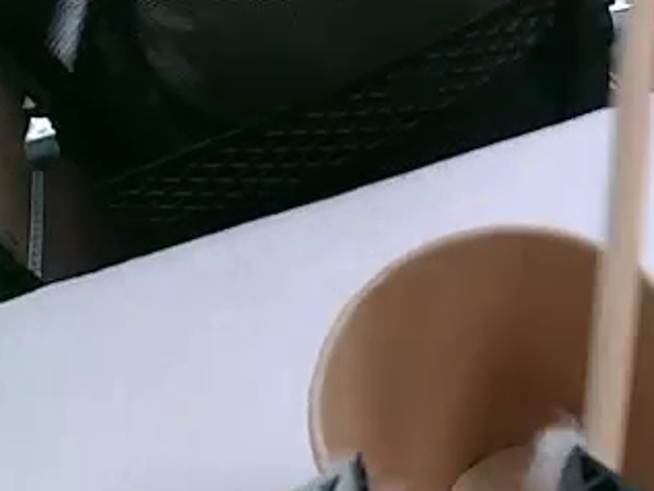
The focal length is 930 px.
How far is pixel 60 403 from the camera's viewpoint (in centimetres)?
46.0

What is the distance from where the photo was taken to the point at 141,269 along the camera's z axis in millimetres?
503

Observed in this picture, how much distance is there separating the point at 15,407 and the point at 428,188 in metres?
0.23

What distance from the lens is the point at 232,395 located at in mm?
428

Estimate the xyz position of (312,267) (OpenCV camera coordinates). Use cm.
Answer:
(-0.7, 1.1, 46.4)

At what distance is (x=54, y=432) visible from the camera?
1.475ft

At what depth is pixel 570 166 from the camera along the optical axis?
45.2 cm

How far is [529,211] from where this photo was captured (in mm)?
442

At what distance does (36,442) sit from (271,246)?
145 mm

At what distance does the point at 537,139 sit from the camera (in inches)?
18.54

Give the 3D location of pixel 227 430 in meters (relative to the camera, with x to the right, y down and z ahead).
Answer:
(-0.044, 0.082, 0.416)

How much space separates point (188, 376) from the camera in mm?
444

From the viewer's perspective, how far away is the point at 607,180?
0.44 meters

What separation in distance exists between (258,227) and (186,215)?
318 millimetres

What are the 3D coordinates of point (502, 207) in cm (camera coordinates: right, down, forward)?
(8.5, -1.9, 44.8)

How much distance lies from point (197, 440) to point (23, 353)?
124mm
